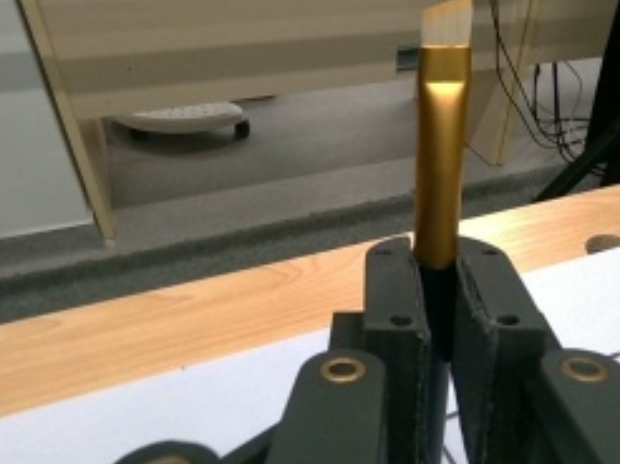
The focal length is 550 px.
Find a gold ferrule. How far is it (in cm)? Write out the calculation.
Location: (444, 76)
Opposite edges: (438, 268), (445, 46)
Apparent size = √((445 - 438)² + (268 - 46)²) = 222 px
Actual size ≈ 3.8 cm
Distance from the camera = focal length · actual size / apparent size = 550 · 3.8 / 222 = 9.4 cm
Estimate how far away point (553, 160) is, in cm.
183.1
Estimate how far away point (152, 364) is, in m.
0.34
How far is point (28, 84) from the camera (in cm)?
107.6
